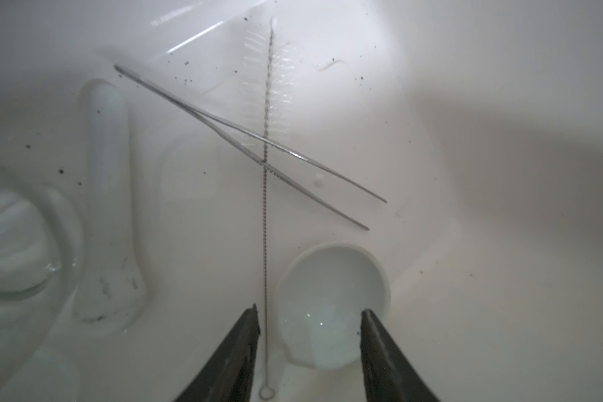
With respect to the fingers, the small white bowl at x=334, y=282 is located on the right.
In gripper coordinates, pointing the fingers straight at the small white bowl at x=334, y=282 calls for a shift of 1.7cm right and 2.3cm down.
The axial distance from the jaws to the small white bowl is 4.2cm.
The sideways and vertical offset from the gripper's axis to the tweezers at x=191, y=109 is 5.6cm left and 7.3cm up.
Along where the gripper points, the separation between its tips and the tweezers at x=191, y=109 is 5.5cm.
